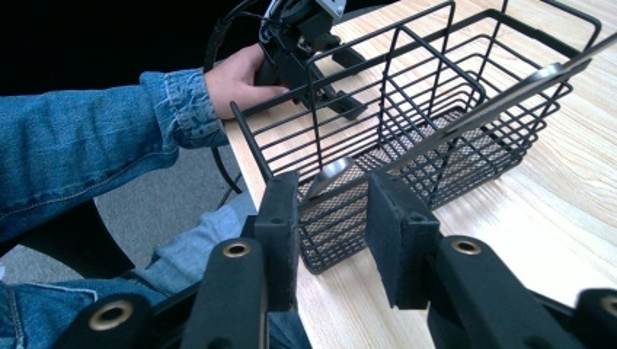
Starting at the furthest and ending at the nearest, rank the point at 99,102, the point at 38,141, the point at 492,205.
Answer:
the point at 99,102, the point at 38,141, the point at 492,205

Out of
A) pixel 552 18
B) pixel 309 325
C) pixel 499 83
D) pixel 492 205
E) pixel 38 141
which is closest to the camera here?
pixel 309 325

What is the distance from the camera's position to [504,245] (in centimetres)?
25.4

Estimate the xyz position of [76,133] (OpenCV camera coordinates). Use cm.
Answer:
(-23.0, -4.1, 31.1)

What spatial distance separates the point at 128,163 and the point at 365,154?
0.862 ft

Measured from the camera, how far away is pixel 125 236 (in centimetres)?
110.7

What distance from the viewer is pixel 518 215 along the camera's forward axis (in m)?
0.27

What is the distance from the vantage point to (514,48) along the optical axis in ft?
1.27

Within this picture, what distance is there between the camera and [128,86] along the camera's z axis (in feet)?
1.15

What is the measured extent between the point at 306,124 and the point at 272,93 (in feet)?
0.17

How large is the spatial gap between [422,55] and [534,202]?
0.23 metres

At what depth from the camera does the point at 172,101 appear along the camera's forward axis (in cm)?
33.8

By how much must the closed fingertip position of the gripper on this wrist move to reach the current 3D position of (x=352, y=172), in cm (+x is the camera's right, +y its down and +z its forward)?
(3.5, -0.8, 20.0)

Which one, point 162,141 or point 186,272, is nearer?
point 186,272

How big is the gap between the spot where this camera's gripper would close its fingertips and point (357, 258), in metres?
0.17

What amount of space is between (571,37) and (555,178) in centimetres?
22.4

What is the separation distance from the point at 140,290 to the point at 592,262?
37.9 cm

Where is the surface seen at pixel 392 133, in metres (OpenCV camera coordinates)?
(0.088, -0.043, 0.329)

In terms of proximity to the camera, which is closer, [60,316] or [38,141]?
[60,316]

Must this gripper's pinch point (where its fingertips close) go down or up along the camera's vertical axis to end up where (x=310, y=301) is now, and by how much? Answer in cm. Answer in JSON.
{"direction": "down", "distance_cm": 9.5}

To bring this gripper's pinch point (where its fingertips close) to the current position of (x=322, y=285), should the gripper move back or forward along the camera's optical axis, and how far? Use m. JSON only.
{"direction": "forward", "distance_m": 0.145}

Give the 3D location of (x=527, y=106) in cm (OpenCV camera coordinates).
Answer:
(23.2, -7.1, 33.1)

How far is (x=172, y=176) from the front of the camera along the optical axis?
123.5cm

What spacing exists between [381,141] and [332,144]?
0.168 feet

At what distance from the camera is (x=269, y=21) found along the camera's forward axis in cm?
30.1

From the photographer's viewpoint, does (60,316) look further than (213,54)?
No

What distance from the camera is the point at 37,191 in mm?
303
